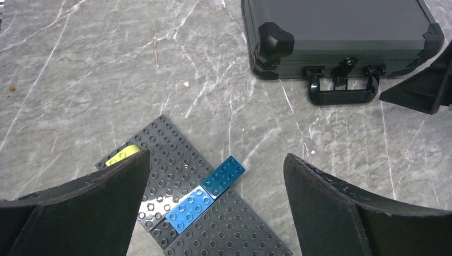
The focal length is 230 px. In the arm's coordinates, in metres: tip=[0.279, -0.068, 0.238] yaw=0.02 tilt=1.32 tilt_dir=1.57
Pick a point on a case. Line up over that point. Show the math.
Case: pixel (339, 39)
Where the gripper would land: (208, 198)
Gap right in the image ≈ 0.200 m
Gap up in the image ≈ 0.242 m
Image right, in the arm's axes = (cos(yaw), sin(yaw)) = (cos(0.02), sin(0.02)) = (1.000, 0.020)
Image up, in the arm's axes = (-sin(yaw), cos(yaw)) = (-0.020, 1.000)
Move = gap right × image right + gap up × image up = 0.200 × (1.000, 0.020) + 0.242 × (-0.020, 1.000) = (0.195, 0.246) m
Target = tip + move = (0.279, -0.068) + (0.195, 0.246) = (0.474, 0.178) m
Length of the move = √(0.195² + 0.246²) = 0.314 m
Lined up before moving (within 0.02 m)? 0.314 ≥ 0.02, so no
